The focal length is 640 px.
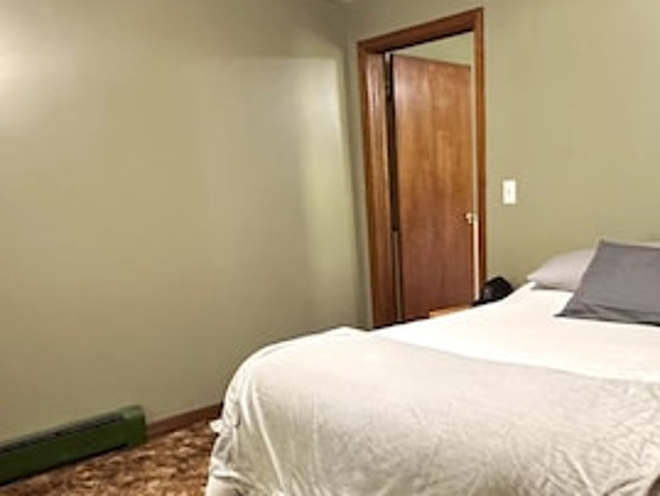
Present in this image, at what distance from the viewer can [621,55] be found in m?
2.88

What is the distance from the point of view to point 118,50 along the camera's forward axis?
3.31 m

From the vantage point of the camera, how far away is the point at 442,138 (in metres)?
4.56

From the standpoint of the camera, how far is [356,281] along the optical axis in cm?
431

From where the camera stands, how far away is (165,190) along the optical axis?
3.45 meters

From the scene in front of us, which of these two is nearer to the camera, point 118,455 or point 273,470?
point 273,470

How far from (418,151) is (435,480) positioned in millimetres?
3301

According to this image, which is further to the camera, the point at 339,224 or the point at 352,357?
the point at 339,224

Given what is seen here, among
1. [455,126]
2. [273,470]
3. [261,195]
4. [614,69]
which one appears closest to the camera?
[273,470]

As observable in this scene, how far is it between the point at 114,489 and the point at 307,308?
65.5 inches

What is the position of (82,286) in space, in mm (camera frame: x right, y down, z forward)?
(-1156, 213, 3192)

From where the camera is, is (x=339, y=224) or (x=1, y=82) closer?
(x=1, y=82)

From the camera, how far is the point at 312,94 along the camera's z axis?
404 cm

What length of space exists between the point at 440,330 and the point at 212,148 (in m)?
1.90

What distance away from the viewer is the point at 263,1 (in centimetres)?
382

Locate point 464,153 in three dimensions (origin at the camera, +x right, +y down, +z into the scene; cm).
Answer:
(101, -65, 473)

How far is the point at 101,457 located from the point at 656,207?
9.27 ft

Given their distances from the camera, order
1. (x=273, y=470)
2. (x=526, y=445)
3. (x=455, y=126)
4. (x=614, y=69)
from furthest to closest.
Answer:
(x=455, y=126) > (x=614, y=69) > (x=273, y=470) > (x=526, y=445)

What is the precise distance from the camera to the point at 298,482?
1647 millimetres

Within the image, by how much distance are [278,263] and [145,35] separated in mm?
1364

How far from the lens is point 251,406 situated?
181 centimetres

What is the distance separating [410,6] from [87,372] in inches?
103

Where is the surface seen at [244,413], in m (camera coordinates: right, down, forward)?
(-0.24, 0.49, 1.83)
